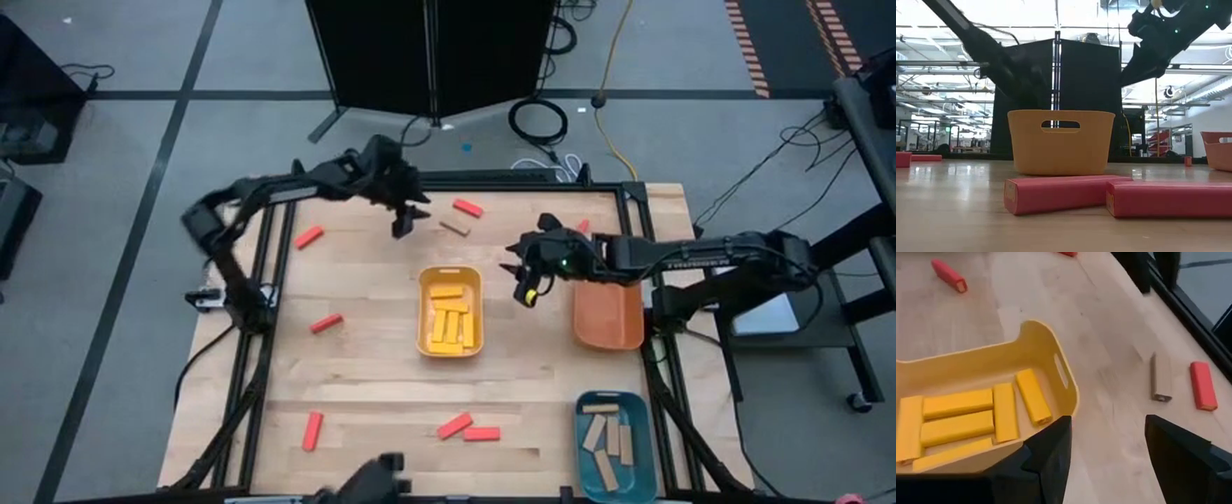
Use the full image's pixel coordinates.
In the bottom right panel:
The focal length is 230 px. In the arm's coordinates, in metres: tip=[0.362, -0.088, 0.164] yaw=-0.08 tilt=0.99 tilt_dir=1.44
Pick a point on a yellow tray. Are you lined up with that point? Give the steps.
Yellow tray: pixel (963, 361)
Spot straight below the gripper: (1086, 495)
Error right in the picture ≈ -0.149 m
Error up in the picture ≈ 0.135 m
Picture right, in the arm's axes = (cos(yaw), sin(yaw)) = (cos(-0.08), sin(-0.08)) = (0.997, -0.080)
Picture up, in the arm's axes = (-sin(yaw), cos(yaw)) = (0.080, 0.997)
Move = error right · picture right + error up · picture up = -0.149 · (0.997, -0.080) + 0.135 · (0.080, 0.997) = (-0.138, 0.147) m
Target = tip + move = (0.362, -0.088) + (-0.138, 0.147) = (0.224, 0.059) m
Distance to move = √((-0.138)² + 0.147²) = 0.202 m
Lined up (within 0.02 m)? 0.202 ≥ 0.02, so no
